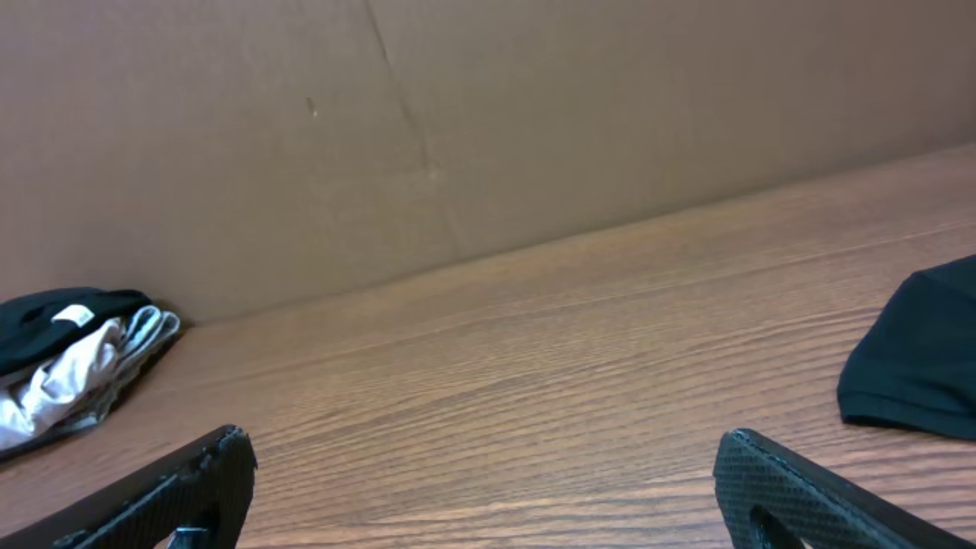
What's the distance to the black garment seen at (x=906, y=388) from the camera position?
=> Approximately 28.6 cm.
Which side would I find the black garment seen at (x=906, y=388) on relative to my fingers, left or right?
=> Right.
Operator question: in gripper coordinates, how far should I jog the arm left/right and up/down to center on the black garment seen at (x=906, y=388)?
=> Right by 24.6 cm, down by 10.9 cm.
